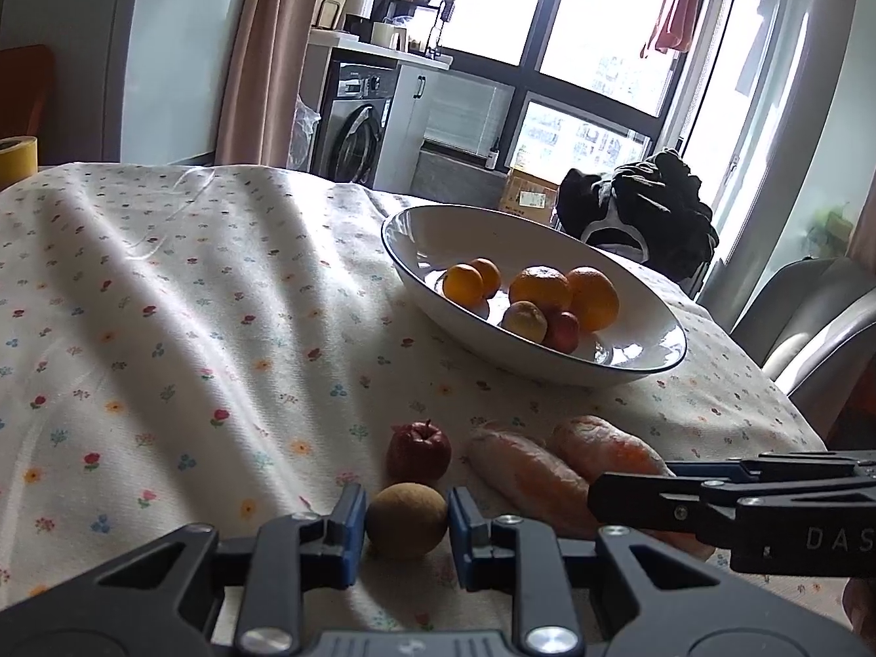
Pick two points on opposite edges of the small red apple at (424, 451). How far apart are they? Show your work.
Real span ≈ 2.4 cm
Edge pixels: (387, 451), (451, 451)
Apparent span = 451 - 387 = 64 px
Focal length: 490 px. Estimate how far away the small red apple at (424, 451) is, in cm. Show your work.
Depth = focal length · real span / apparent span = 490 · 2.4 / 64 = 18.4 cm
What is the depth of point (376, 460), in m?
0.19
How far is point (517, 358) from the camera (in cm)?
23.1
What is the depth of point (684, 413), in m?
0.28
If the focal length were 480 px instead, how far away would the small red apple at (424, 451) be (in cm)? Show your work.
Depth = focal length · real span / apparent span = 480 · 2.4 / 64 = 18.0 cm
